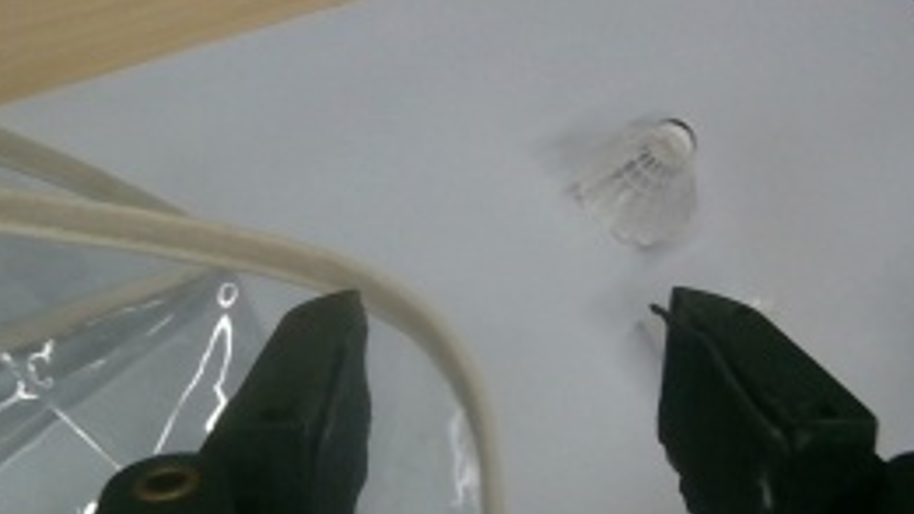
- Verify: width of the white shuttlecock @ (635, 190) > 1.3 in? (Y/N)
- Y.
